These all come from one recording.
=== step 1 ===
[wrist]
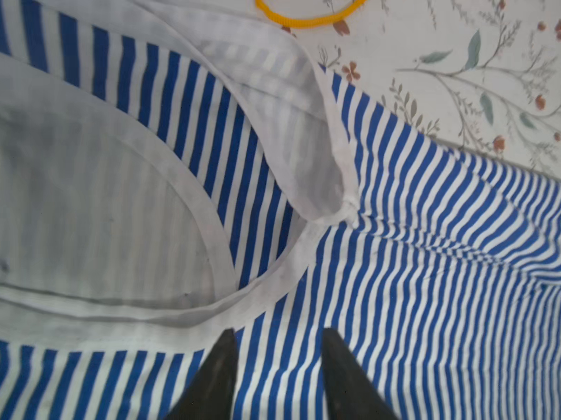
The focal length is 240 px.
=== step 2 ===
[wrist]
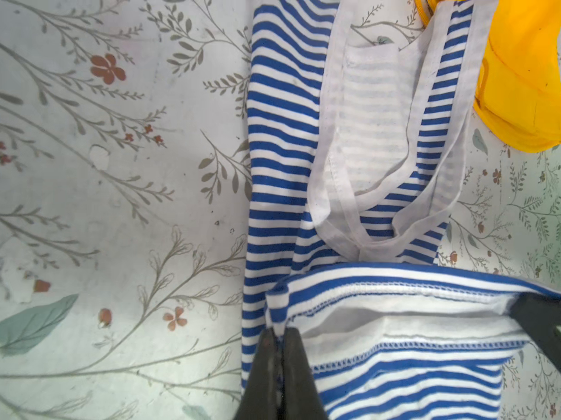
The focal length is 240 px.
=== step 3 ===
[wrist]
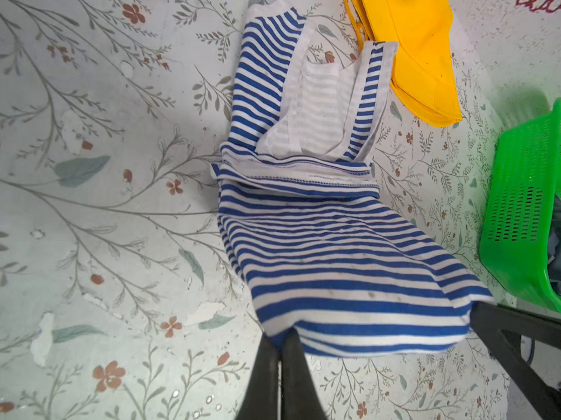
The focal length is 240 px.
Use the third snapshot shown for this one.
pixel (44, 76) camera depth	15.5 centimeters
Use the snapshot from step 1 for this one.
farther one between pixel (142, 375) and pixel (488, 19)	Pixel (488, 19)
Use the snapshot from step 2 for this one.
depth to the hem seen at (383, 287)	11.6 centimeters
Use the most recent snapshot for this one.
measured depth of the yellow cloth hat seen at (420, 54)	34.1 centimeters
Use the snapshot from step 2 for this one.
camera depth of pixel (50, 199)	11.1 centimeters
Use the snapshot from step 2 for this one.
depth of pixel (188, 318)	13.4 centimeters
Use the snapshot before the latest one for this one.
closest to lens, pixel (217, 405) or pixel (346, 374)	Pixel (346, 374)
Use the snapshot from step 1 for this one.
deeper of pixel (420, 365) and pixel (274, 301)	Pixel (420, 365)
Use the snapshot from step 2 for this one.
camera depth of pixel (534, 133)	26.3 centimeters
